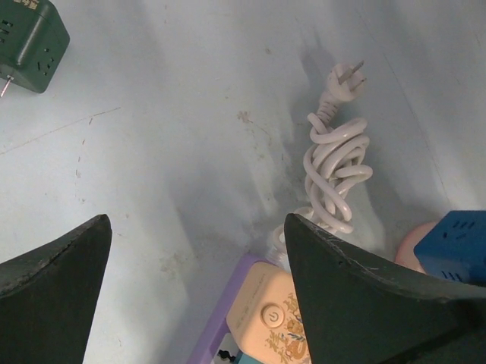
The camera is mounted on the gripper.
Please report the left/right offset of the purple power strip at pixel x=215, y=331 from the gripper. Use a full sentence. With respect to the gripper tips, the lateral displacement of the purple power strip at pixel x=215, y=331 is 13 mm right.
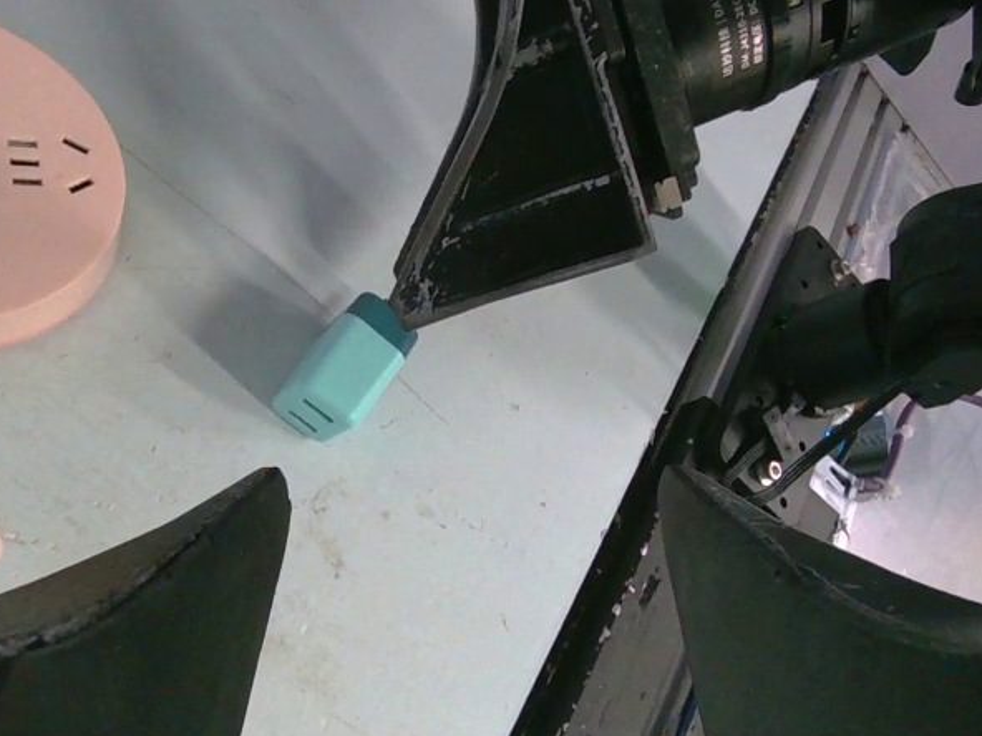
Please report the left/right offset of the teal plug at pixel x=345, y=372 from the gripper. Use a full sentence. With respect to the gripper tips, the lateral displacement of the teal plug at pixel x=345, y=372 is 44 mm left.
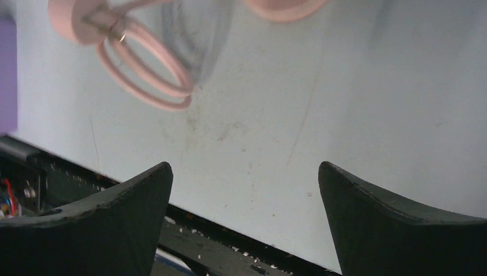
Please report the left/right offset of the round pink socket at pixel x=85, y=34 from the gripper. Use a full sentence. With respect to the gripper tips, the lateral displacement of the round pink socket at pixel x=85, y=34 is 102 mm left.
